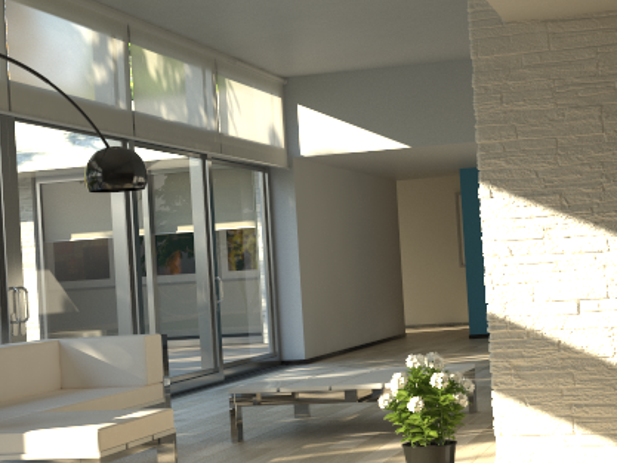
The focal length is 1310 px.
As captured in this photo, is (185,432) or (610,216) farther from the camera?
(185,432)

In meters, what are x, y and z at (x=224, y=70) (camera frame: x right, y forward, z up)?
(-0.78, 12.28, 1.50)

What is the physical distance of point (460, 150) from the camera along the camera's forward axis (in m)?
14.2

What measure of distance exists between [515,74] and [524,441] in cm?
155

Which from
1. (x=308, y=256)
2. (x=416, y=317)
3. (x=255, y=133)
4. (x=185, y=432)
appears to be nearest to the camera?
(x=185, y=432)

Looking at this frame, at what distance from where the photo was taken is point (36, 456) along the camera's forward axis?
5320 mm

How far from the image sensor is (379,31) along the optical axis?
11608 millimetres

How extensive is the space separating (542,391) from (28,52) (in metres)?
4.71

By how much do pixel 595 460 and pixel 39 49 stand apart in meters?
5.08

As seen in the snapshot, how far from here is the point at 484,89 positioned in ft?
18.3

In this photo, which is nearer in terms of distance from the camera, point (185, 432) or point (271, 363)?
point (185, 432)

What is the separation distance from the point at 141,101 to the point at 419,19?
8.22 ft

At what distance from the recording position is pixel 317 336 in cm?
1434

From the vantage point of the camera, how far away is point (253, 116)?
42.6 ft

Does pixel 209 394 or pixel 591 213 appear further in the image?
pixel 209 394

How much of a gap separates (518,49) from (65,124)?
175 inches

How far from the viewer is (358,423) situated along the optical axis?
8.09m

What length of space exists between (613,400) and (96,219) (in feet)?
17.1

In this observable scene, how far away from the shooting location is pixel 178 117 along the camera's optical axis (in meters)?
11.1

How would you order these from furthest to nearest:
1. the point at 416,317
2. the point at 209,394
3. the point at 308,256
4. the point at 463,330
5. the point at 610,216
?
1. the point at 416,317
2. the point at 463,330
3. the point at 308,256
4. the point at 209,394
5. the point at 610,216

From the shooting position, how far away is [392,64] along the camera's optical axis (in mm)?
13472

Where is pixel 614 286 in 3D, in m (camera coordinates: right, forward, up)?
(1.27, 5.40, -0.23)

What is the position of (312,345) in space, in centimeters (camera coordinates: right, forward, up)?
(5, 1417, -123)
